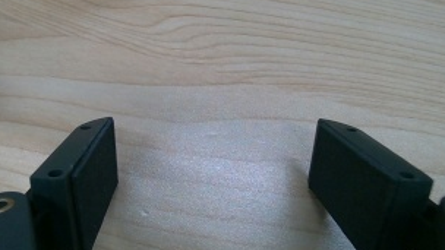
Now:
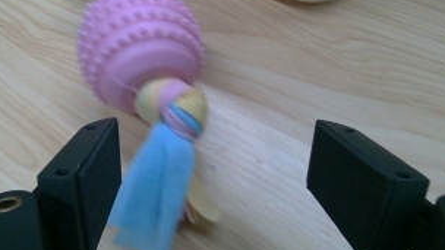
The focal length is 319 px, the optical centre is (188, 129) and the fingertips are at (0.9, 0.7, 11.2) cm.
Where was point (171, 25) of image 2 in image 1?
out of view
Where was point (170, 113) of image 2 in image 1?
out of view
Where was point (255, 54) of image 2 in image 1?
[41, 61]
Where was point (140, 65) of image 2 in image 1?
out of view
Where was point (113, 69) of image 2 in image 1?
out of view
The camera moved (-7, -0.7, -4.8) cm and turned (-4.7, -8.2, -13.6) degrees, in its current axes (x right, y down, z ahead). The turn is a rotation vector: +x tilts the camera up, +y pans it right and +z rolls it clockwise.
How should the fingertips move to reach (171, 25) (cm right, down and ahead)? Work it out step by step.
Match in image 1: out of view, so can't triangulate
Estimated depth: about 13.2 cm
Right of the camera = (x - centre x) * depth / focal length = (171 - 188) * 13.2 / 319 = -0.7 cm
Down from the camera = (y - centre y) * depth / focal length = (25 - 129) * 13.2 / 319 = -4.3 cm
From the fingertips = (right, down, depth) - fingertips = (-0.7, -4.3, 13.2) - (0.9, 0.7, 11.2) = (-1.6, -5.0, 2.0) cm
Between the fingers? no
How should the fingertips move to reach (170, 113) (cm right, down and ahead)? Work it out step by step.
Match in image 1: out of view, so can't triangulate
Estimated depth: about 12.3 cm
Right of the camera = (x - centre x) * depth / focal length = (170 - 188) * 12.3 / 319 = -0.7 cm
Down from the camera = (y - centre y) * depth / focal length = (113 - 129) * 12.3 / 319 = -0.6 cm
From the fingertips = (right, down, depth) - fingertips = (-0.7, -0.6, 12.3) - (0.9, 0.7, 11.2) = (-1.6, -1.3, 1.1) cm
Between the fingers? maybe
